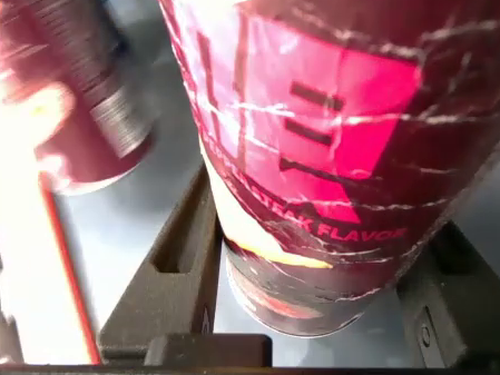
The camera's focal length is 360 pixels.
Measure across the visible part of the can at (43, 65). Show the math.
Physical size: about 5.0 cm
Edges: (3, 89), (107, 28)
Size in the image = sqrt((107 - 3)^2 + (89 - 28)^2) = 121 px
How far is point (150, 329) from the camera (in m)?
0.07
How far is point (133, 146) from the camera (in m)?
0.19
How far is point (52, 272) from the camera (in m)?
0.23
